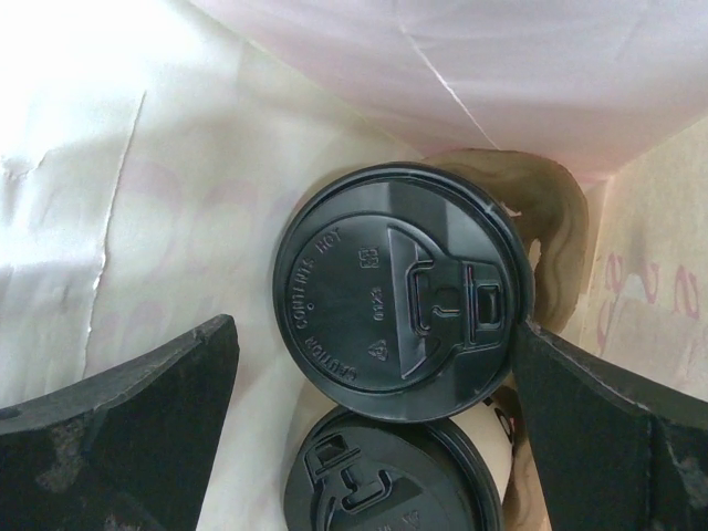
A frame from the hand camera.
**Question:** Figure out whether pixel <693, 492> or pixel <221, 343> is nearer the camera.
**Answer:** Pixel <693, 492> is closer.

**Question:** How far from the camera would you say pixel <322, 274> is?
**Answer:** I'd say 15.6 cm.

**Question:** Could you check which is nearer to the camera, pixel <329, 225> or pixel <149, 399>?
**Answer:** Pixel <149, 399> sits closer.

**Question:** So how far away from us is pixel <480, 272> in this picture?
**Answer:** Pixel <480, 272> sits about 14.3 cm away.

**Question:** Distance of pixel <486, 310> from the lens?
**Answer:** Estimated at 14.4 cm.

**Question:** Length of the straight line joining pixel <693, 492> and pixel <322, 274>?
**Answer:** About 11.4 cm apart.

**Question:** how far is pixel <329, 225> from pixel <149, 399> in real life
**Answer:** Straight line: 7.7 cm.

